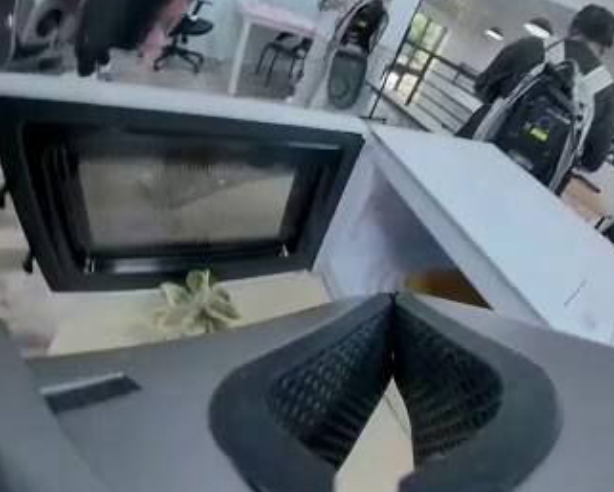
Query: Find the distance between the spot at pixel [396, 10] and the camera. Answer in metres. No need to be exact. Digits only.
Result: 2.2
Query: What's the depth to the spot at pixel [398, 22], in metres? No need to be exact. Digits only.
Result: 2.3
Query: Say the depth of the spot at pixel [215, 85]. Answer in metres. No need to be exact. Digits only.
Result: 2.7
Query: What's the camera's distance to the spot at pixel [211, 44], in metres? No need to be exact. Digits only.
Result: 3.0
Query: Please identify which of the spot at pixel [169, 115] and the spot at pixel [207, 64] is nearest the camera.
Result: spot at pixel [169, 115]
